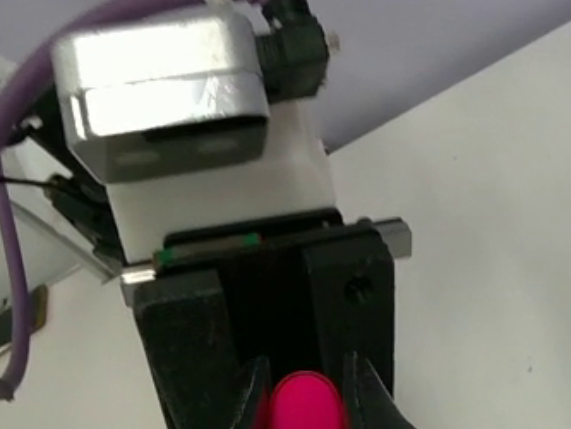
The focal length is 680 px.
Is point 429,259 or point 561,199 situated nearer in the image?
point 561,199

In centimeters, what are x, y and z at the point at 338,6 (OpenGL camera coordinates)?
(5.1, 19.7, -66.5)

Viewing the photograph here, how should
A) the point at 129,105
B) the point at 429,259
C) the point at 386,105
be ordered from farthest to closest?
the point at 386,105, the point at 429,259, the point at 129,105

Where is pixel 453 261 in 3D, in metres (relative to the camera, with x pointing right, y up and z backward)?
(0.136, -0.038, -0.540)

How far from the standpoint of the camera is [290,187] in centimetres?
18.5

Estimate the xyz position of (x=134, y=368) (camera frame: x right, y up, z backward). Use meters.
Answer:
(-0.151, -0.154, -0.678)

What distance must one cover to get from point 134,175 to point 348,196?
0.505 m

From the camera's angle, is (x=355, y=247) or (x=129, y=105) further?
(x=355, y=247)

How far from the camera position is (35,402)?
2.430 feet

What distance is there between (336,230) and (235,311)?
1.32 inches

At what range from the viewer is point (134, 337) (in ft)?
2.332

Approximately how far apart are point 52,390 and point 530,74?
0.588 metres

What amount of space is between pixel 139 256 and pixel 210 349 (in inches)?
1.35

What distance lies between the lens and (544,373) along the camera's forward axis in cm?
43.4

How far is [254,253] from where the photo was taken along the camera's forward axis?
0.568ft

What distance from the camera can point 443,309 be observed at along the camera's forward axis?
51.6 centimetres

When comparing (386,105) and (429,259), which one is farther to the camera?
(386,105)

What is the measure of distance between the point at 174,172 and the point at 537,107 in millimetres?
497

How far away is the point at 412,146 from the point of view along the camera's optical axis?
2.173ft

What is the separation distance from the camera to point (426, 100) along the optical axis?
73.8 centimetres

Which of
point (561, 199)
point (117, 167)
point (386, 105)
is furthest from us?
point (386, 105)

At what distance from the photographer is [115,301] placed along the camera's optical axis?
771 mm

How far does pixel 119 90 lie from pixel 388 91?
61.3 centimetres
